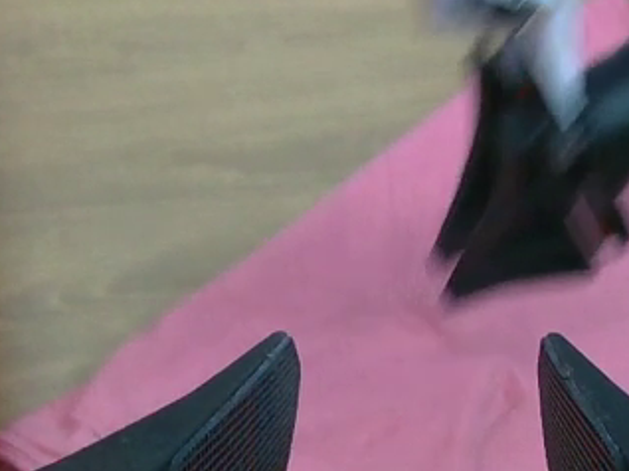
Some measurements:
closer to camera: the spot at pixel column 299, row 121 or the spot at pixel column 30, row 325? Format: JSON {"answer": "spot at pixel column 30, row 325"}
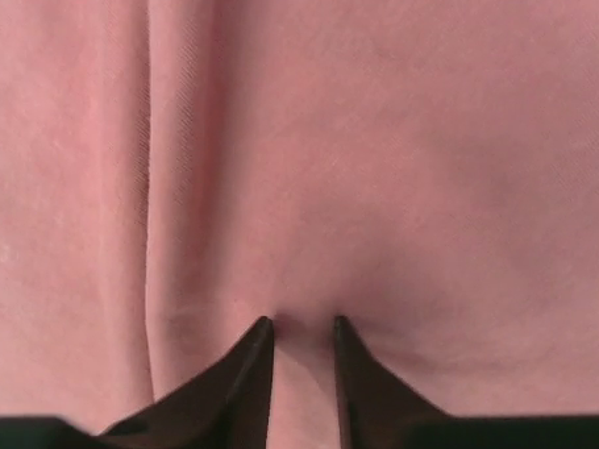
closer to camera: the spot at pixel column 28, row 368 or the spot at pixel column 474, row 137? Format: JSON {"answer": "spot at pixel column 474, row 137"}
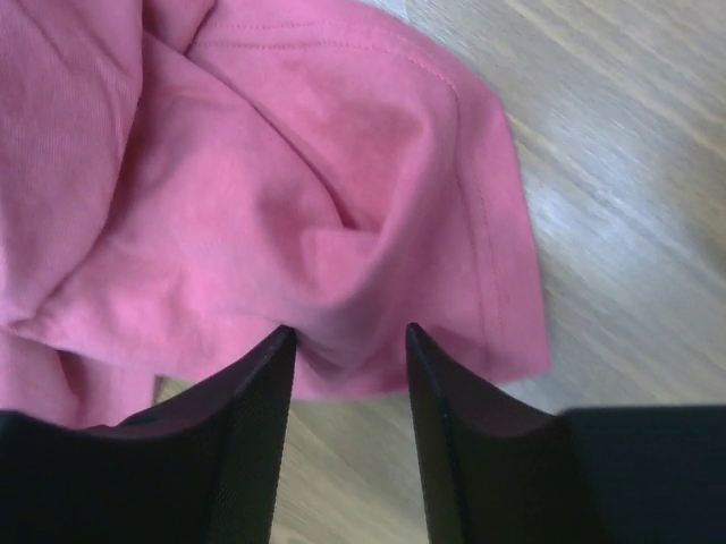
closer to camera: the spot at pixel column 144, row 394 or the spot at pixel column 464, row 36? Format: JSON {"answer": "spot at pixel column 464, row 36"}
